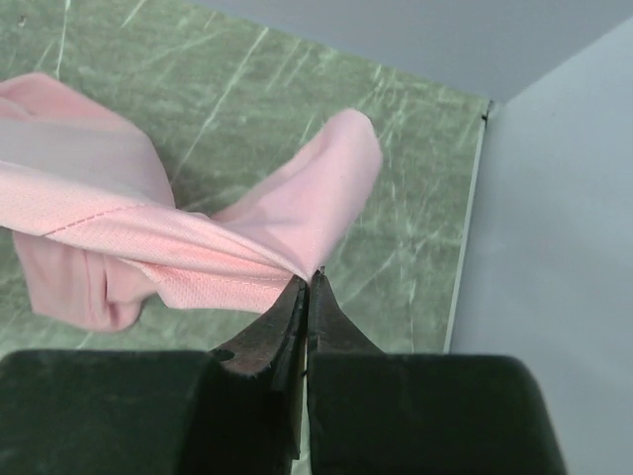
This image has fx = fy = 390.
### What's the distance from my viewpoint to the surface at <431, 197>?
21.0 inches

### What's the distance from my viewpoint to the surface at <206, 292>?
6.2 inches

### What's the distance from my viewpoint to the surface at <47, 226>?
5.5 inches

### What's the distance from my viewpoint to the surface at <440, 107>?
21.7 inches

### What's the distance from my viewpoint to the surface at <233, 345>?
3.2 inches

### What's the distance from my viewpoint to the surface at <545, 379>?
15.0 inches

